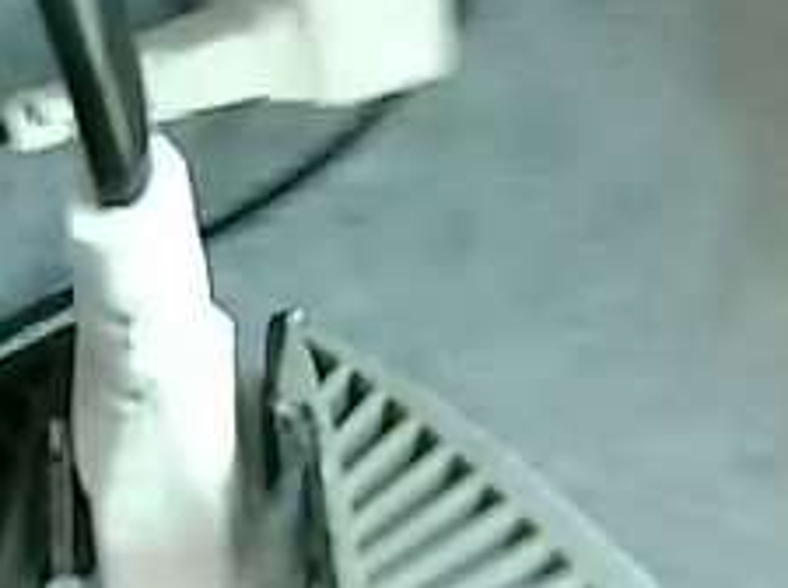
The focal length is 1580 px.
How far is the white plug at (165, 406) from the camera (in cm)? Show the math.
Actual size ~ 1.2 cm
Edges: (73, 412), (237, 402)
Apparent size = sqrt((237 - 73)**2 + (412 - 402)**2) = 164 px
Depth = focal length * actual size / apparent size = 1580 * 1.2 / 164 = 11.6 cm
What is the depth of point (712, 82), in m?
0.286
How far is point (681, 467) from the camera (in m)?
0.304
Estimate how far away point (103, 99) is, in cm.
10.0
